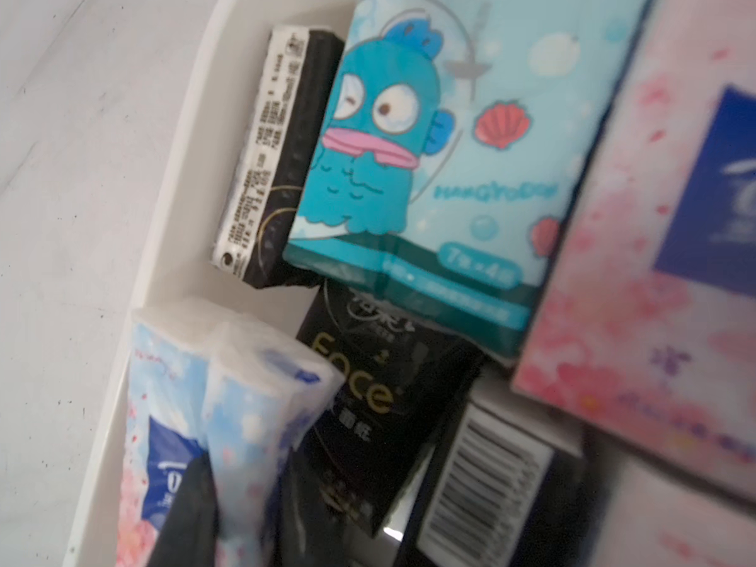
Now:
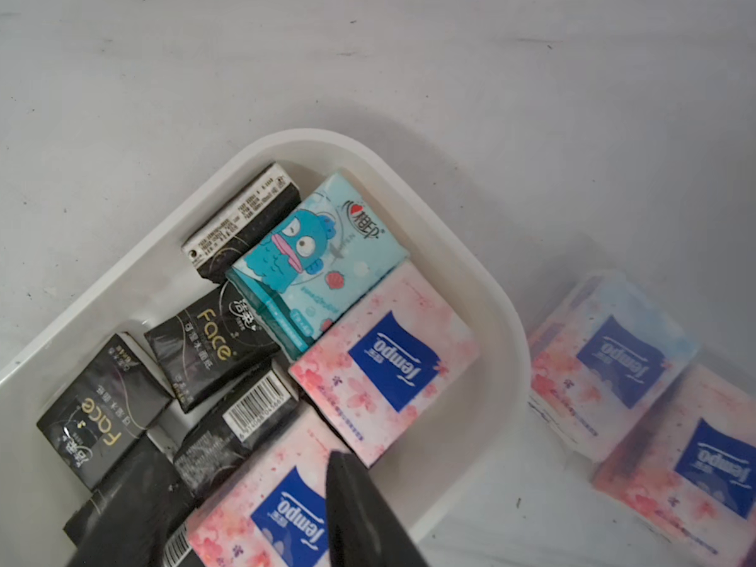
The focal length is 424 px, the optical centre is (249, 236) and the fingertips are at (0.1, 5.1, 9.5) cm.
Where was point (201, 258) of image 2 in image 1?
[242, 258]
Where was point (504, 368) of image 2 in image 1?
out of view
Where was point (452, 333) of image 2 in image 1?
out of view
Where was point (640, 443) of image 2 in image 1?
out of view
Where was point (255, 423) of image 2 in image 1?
[499, 544]
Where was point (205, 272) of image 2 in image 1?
[258, 278]
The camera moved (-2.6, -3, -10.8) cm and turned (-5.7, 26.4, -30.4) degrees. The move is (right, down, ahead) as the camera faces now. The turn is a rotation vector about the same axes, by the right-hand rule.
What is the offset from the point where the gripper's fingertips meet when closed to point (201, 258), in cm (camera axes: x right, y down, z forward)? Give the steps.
Same point in image 1: (242, 258)
Lens distortion: small
With the camera's turn undone = (242, 258) rotated by (5.7, -26.4, 30.4) degrees = (40, 154)
Disparity in x = 40 - 201 = -161 px
Pixels from centre = 40 - 249 = -209 px
Depth = (focal length · move right - pixels from centre · move ahead) / disparity = (424 · (-2.6) - (-209) · (-10.8)) / (-161) = (-1102.4 - 2257.2) / (-161) = -3359.6 / (-161) = 20.9 cm
Right of the camera = (x - centre x) · depth / focal length = (201 - 249) · 20.9 / 424 = -2.4 cm
Down from the camera = (y - centre y) · depth / focal length = (258 - 236) · 20.9 / 424 = 1.1 cm
Offset = (right, down, depth) - fingertips = (-2.4, 1.1, 20.9) - (0.1, 5.1, 9.5) = (-2.5, -4.0, 11.4) cm
If I closed now, would that point be between the fingertips? no
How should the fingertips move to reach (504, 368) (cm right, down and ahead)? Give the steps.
Same point in image 1: out of view, so can't triangulate
Estimated depth ≈ 18.6 cm
Right of the camera ≈ 11.2 cm
Down from the camera ≈ 5.4 cm
Offset = (right, down, depth) - fingertips = (11.2, 5.4, 18.6) - (0.1, 5.1, 9.5) = (11.1, 0.3, 9.1) cm
If I closed now, would that point be between the fingertips? no
